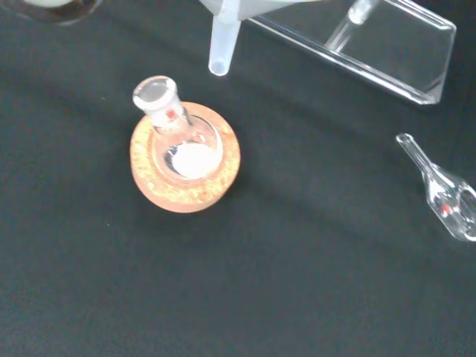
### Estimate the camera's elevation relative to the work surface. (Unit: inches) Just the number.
13.3

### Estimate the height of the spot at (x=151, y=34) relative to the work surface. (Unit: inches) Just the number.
0.0

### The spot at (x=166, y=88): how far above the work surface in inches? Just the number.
3.2

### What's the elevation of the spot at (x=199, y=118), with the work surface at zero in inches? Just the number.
1.1

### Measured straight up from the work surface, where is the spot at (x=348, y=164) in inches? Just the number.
0.0

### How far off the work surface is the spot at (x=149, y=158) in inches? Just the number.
0.9

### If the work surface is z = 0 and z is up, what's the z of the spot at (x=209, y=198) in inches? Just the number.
0.8

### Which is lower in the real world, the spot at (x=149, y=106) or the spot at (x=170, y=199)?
spot at (x=170, y=199)

